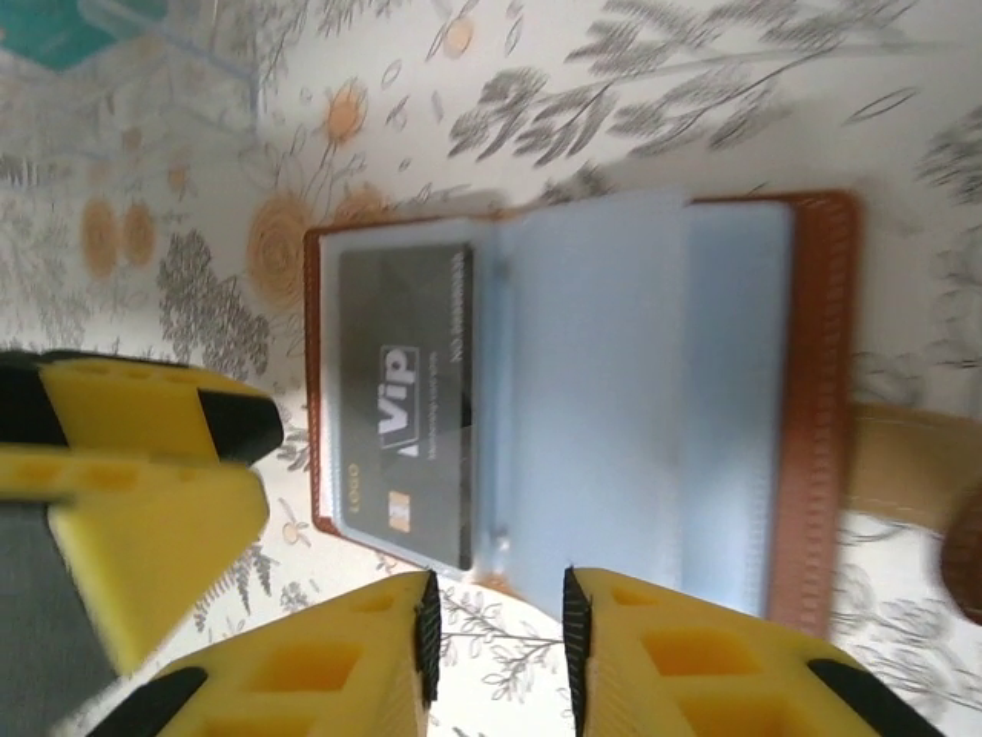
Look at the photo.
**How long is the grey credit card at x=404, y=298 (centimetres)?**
8.7

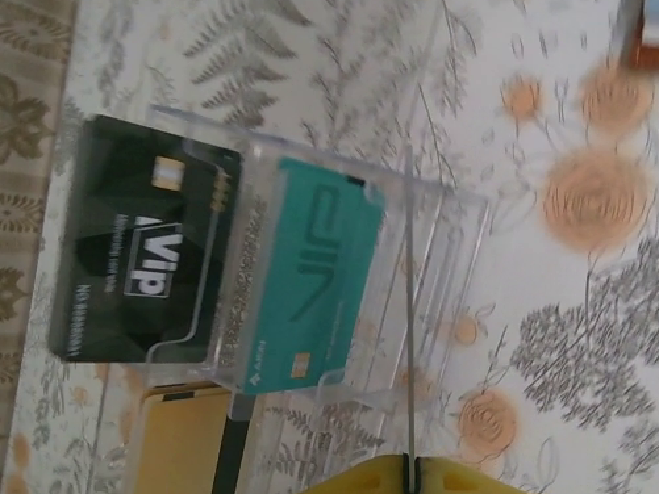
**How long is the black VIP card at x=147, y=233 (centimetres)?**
8.8

